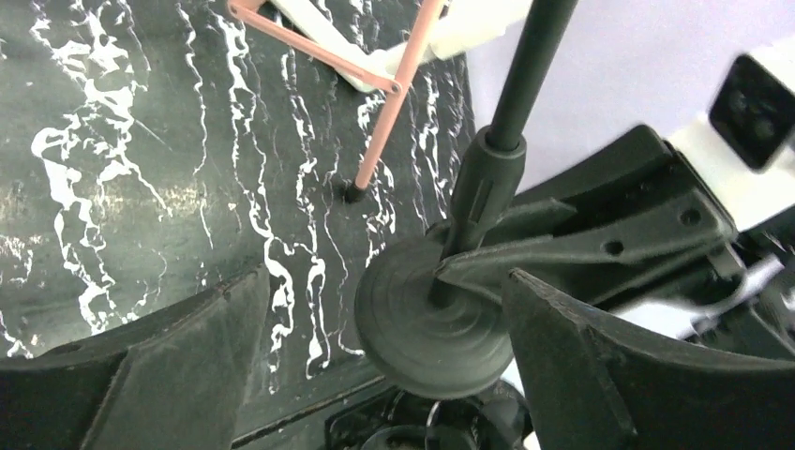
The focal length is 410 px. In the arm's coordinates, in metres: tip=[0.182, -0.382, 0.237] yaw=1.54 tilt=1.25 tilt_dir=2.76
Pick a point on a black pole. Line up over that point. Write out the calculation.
Black pole: at (545, 23)
Going straight down, the gripper lands at: (166, 296)
Offset right in the picture ≈ -0.009 m (measured in the arm's xy plane; from this camera angle, the point appears right of the landing spot)
Offset up in the picture ≈ 0.064 m
Picture right, in the arm's axes = (cos(yaw), sin(yaw)) = (cos(1.54), sin(1.54)) = (0.031, 1.000)
Picture up, in the arm's axes = (-sin(yaw), cos(yaw)) = (-1.000, 0.031)
Move = offset right · picture right + offset up · picture up = -0.009 · (0.031, 1.000) + 0.064 · (-1.000, 0.031) = (-0.064, -0.007) m
Target = tip + move = (0.182, -0.382) + (-0.064, -0.007) = (0.118, -0.389) m
Length of the move = √((-0.064)² + (-0.007)²) = 0.064 m
Already lined up (within 0.02 m)? 0.064 ≥ 0.02, so no
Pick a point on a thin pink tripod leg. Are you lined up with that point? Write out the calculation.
Thin pink tripod leg: at (387, 117)
Going straight down, the gripper lands at: (166, 296)
Offset right in the picture ≈ 0.114 m
Offset up in the picture ≈ 0.147 m
Picture right, in the arm's axes = (cos(yaw), sin(yaw)) = (cos(1.54), sin(1.54)) = (0.031, 1.000)
Picture up, in the arm's axes = (-sin(yaw), cos(yaw)) = (-1.000, 0.031)
Move = offset right · picture right + offset up · picture up = 0.114 · (0.031, 1.000) + 0.147 · (-1.000, 0.031) = (-0.143, 0.119) m
Target = tip + move = (0.182, -0.382) + (-0.143, 0.119) = (0.039, -0.263) m
Length of the move = √((-0.143)² + 0.119²) = 0.186 m
Lined up (within 0.02 m)? 0.186 ≥ 0.02, so no
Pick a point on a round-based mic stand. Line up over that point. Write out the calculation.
Round-based mic stand: at (431, 330)
Going straight down, the gripper lands at: (166, 296)
Offset right in the picture ≈ 0.088 m
Offset up in the picture ≈ -0.021 m
Picture right, in the arm's axes = (cos(yaw), sin(yaw)) = (cos(1.54), sin(1.54)) = (0.031, 1.000)
Picture up, in the arm's axes = (-sin(yaw), cos(yaw)) = (-1.000, 0.031)
Move = offset right · picture right + offset up · picture up = 0.088 · (0.031, 1.000) + (-0.021) · (-1.000, 0.031) = (0.024, 0.087) m
Target = tip + move = (0.182, -0.382) + (0.024, 0.087) = (0.206, -0.295) m
Length of the move = √(0.024² + 0.087²) = 0.090 m
Already lined up (within 0.02 m)? 0.090 ≥ 0.02, so no
